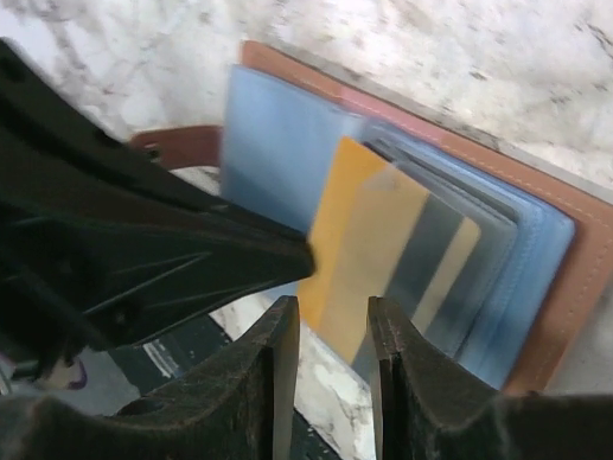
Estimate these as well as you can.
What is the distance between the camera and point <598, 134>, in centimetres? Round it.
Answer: 13 centimetres
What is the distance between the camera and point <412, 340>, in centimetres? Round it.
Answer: 10 centimetres
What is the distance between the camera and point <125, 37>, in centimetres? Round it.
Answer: 30 centimetres
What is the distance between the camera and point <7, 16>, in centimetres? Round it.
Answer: 44 centimetres
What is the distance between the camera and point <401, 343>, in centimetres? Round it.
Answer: 10 centimetres
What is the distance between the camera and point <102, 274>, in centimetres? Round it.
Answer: 18 centimetres
